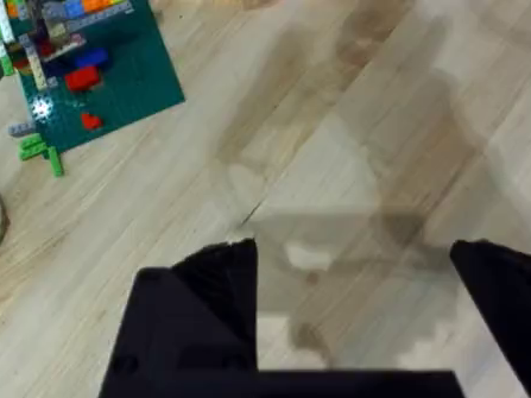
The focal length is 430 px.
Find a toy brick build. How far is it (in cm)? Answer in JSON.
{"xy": [82, 46], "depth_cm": 45.7}
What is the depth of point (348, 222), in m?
0.409
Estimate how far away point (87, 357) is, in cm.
41.9
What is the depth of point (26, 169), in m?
0.458
